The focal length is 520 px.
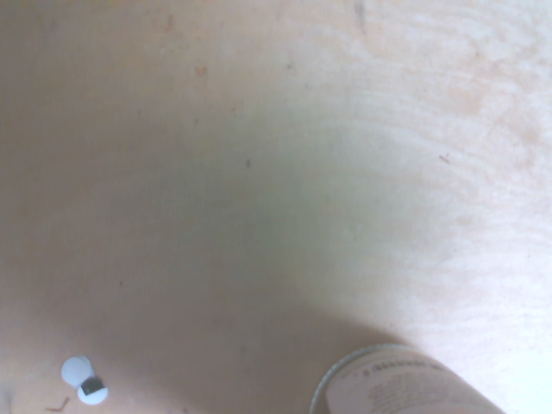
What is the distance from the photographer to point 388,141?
0.169m

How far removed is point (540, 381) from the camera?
18.0cm

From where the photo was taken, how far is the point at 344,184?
0.554 ft

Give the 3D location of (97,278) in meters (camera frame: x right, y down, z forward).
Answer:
(-0.056, 0.024, 0.163)

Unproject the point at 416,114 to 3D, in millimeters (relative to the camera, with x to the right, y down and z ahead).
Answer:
(45, -28, 169)

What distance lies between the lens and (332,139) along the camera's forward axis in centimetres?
16.8

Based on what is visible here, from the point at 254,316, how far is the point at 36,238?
7.2cm

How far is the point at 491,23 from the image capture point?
16.9cm

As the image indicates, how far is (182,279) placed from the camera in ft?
0.544

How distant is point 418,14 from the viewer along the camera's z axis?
0.166 metres

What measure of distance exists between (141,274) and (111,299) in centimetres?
1.2

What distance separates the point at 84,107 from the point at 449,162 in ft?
0.381

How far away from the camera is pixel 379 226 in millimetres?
171

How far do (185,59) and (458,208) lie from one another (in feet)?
0.326
